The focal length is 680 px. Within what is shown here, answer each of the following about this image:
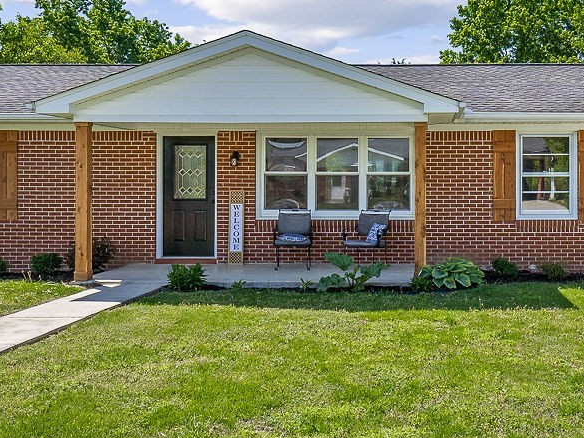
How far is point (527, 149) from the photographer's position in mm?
11367

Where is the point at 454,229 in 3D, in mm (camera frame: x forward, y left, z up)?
(11568, -2856, -175)

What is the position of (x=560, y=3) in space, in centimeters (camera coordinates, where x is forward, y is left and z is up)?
(3380, -1421, 1138)

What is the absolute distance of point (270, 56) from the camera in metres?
10.1

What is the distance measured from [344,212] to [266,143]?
6.04ft

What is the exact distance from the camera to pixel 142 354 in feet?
21.9

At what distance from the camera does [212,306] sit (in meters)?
8.85

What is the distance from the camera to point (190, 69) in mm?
10323

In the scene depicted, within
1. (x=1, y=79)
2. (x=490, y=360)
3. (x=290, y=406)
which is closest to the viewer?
(x=290, y=406)

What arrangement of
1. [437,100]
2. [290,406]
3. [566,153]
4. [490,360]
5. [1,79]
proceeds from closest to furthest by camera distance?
1. [290,406]
2. [490,360]
3. [437,100]
4. [566,153]
5. [1,79]

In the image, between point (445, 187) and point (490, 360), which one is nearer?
point (490, 360)

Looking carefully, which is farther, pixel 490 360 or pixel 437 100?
pixel 437 100

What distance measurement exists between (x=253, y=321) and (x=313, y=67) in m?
4.02

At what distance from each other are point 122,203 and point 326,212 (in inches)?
141

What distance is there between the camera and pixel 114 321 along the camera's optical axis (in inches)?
323

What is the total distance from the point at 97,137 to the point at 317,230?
4.14 metres

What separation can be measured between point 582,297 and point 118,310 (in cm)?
599

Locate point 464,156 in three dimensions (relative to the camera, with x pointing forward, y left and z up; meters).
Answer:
(11.46, -3.02, 1.09)

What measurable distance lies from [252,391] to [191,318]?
2.87 meters

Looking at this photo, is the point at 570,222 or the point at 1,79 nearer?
the point at 570,222

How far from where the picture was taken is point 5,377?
608 centimetres

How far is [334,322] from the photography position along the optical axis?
7802 mm

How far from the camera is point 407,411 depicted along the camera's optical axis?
4.85 m
